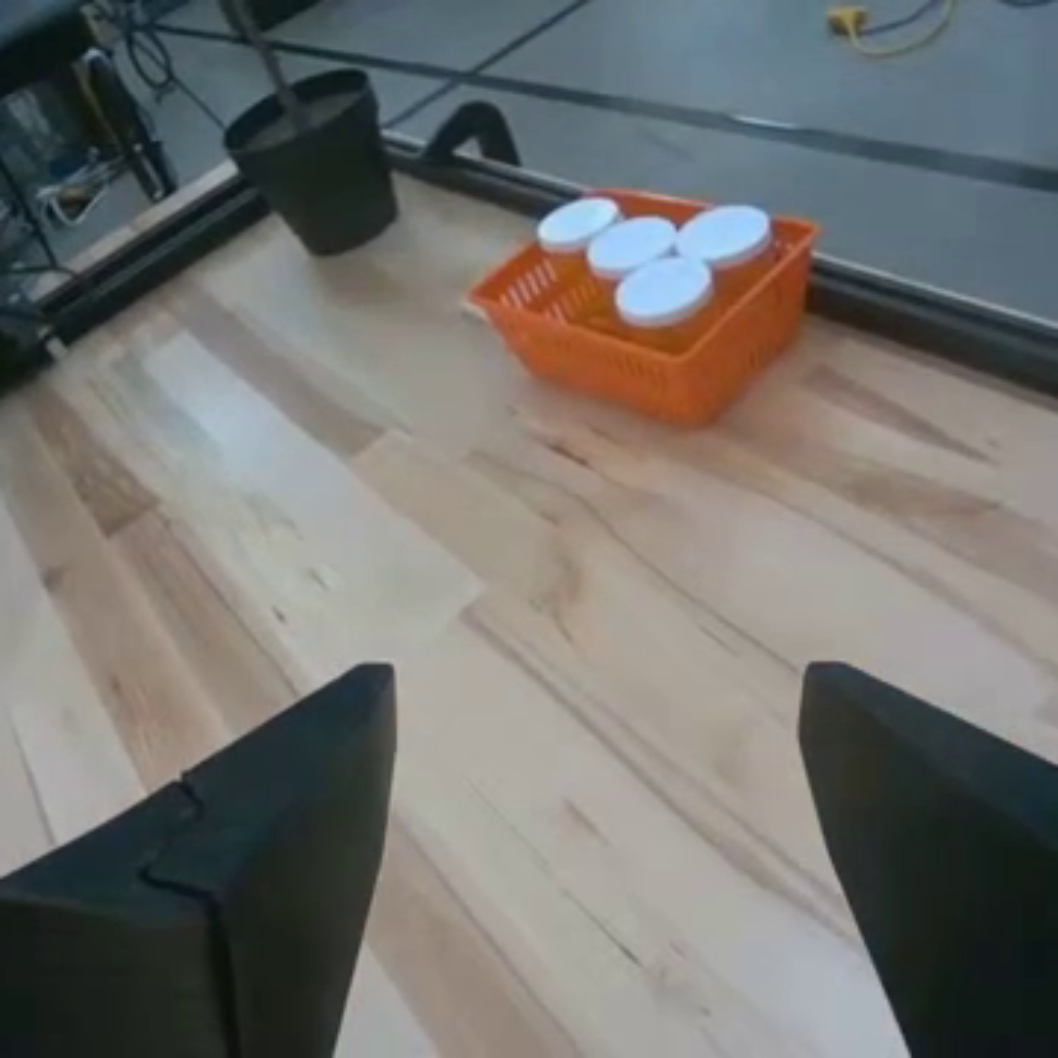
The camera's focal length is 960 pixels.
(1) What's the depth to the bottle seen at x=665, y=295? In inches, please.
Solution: That's 17.1 in.
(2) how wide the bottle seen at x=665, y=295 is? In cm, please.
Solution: Looks like 4.3 cm.
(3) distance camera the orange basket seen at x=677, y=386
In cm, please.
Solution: 44.1 cm or so.
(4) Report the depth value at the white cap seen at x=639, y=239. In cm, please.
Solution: 47.5 cm from the camera.
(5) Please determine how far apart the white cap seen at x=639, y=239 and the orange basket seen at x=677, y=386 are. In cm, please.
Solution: Best guess: 8.7 cm.
